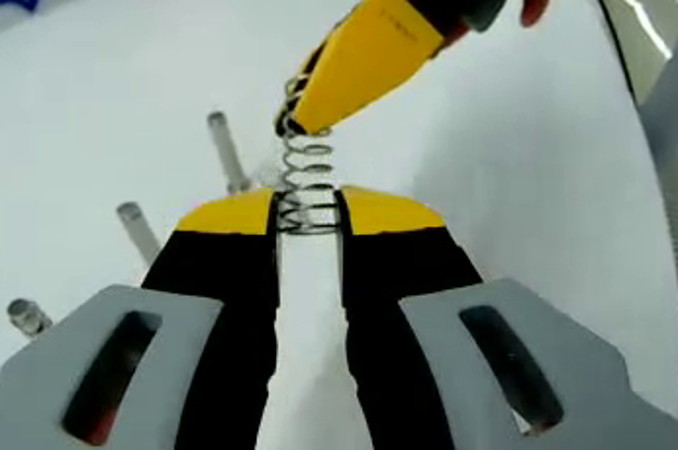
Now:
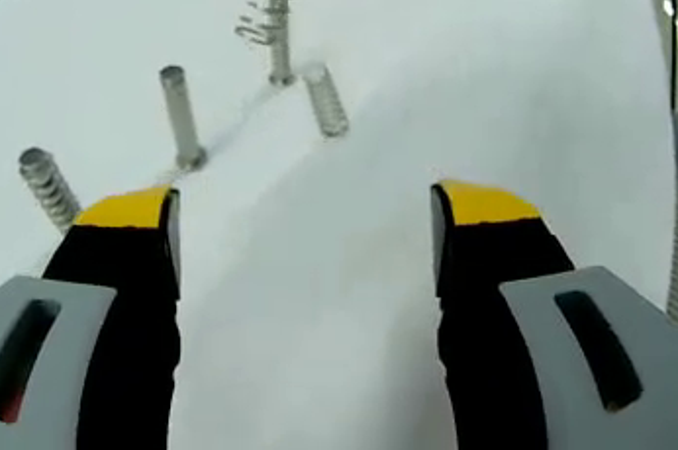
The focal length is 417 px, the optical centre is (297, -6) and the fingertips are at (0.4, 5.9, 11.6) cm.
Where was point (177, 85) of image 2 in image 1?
[135, 218]
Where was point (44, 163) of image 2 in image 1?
[30, 312]
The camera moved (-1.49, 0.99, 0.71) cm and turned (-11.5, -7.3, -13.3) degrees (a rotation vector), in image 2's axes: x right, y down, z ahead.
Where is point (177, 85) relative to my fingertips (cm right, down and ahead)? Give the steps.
Match in image 1: (135, 218)
Lens distortion: too large to triangulate
Estimated depth ≈ 17.6 cm
Right of the camera ≈ -5.3 cm
Down from the camera ≈ 4.0 cm
From the fingertips = (right, down, depth) − fingertips = (-5.3, 4.0, 17.6) − (0.4, 5.9, 11.6) = (-5.7, -1.9, 6.0) cm
Between the fingers? no
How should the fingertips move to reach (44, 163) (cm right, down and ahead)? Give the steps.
Match in image 1: (30, 312)
Lens distortion: too large to triangulate
Estimated depth ≈ 12.7 cm
Right of the camera ≈ -9.6 cm
Down from the camera ≈ 6.4 cm
From the fingertips = (right, down, depth) − fingertips = (-9.6, 6.4, 12.7) − (0.4, 5.9, 11.6) = (-10.0, 0.5, 1.1) cm
Between the fingers? no
